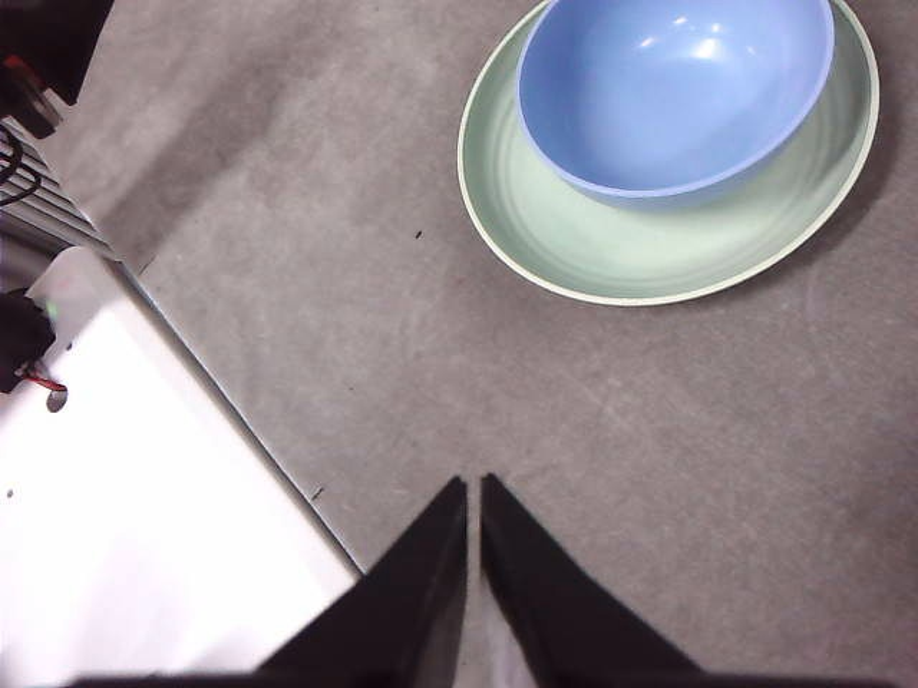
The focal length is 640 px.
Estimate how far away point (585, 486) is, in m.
0.304
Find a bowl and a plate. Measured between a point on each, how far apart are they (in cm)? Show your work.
Bowl: pixel (674, 89), depth ≈ 34.0 cm
Plate: pixel (631, 244), depth ≈ 32.6 cm
Offset in the image plane ≈ 8.7 cm
Depth offset = 34.0 − 32.6 = 1.4 cm
Distance = √(offset in the image plane² + depth offset²) = √(8.7² + 1.4²) = 8.8 cm
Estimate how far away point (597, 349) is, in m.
0.321
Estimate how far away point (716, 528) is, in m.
0.279
